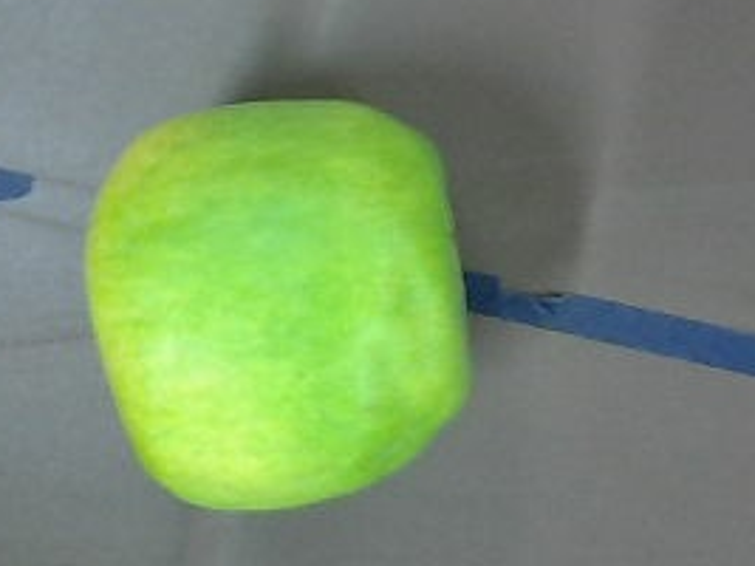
Input: Could you tell me the width of the green apple at (x=272, y=256)?
Output: 0.07 m
